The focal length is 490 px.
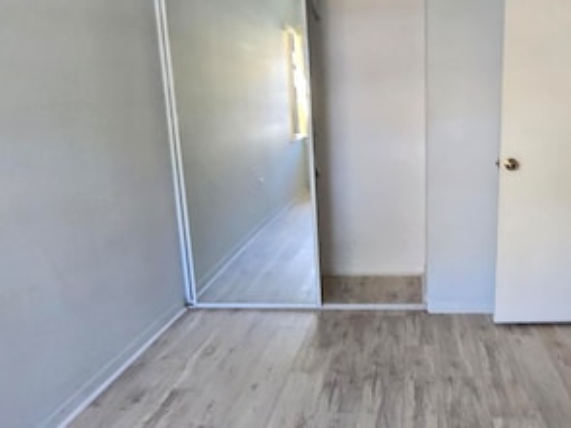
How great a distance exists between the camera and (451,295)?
2953 mm

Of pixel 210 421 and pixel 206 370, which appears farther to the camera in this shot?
pixel 206 370

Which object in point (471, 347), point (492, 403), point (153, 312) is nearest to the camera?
point (492, 403)

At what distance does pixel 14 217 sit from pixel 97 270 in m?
0.56

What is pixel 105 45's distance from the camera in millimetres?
2569

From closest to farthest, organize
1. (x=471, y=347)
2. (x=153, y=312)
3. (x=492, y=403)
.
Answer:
(x=492, y=403) < (x=471, y=347) < (x=153, y=312)

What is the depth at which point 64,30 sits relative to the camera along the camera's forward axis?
2.30 m

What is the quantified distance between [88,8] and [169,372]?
1793 millimetres

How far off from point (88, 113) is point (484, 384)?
224 centimetres

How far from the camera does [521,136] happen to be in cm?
248

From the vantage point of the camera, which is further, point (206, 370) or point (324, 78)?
point (324, 78)

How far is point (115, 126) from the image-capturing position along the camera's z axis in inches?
105

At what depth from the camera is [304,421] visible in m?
2.17

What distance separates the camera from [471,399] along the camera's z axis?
2143 mm

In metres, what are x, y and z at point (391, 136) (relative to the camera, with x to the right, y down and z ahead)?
(0.80, -0.57, 3.52)

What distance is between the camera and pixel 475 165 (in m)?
2.77

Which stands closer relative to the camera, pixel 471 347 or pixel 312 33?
pixel 471 347

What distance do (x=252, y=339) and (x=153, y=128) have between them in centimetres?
134

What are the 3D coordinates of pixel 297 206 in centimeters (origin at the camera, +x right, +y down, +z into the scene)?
(20, -11, 597)

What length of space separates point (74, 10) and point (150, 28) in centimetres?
64

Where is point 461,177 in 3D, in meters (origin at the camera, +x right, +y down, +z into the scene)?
(1.06, -0.22, 2.80)

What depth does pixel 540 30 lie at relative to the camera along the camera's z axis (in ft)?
7.66

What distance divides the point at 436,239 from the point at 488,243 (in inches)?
12.7
